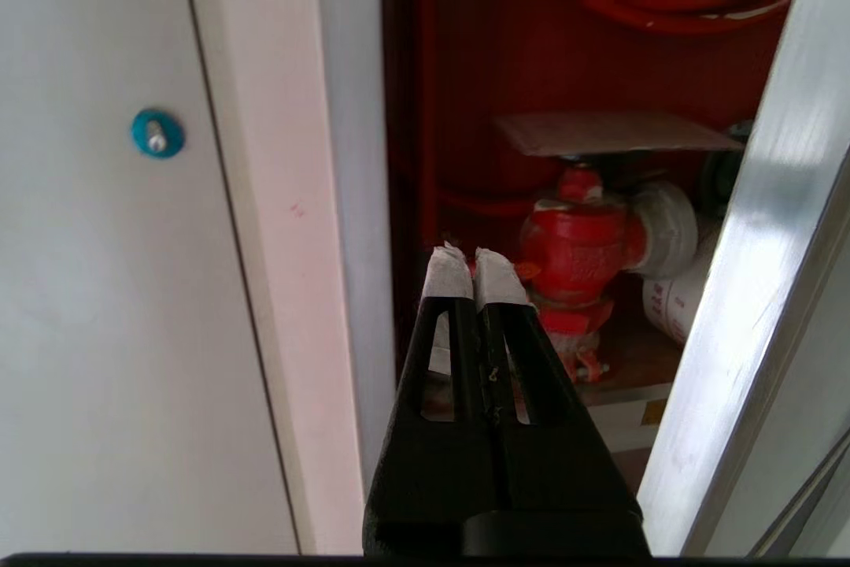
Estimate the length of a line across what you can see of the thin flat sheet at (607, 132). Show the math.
Real size ≈ 19.8 cm
Endpoints: (507, 136), (709, 129)
Size in pixels = sqrt((709 - 507)^2 + (136 - 129)^2) = 202 px
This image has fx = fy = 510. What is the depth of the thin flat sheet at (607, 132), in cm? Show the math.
Distance from the camera = focal length * real size / size in pixels = 510 * 19.8 / 202 = 50.0 cm
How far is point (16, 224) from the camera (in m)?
0.55
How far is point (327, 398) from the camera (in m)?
0.68
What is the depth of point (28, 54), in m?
0.48
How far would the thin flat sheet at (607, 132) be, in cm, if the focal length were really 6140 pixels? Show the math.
Distance from the camera = focal length * real size / size in pixels = 6140 * 19.8 / 202 = 601.8 cm
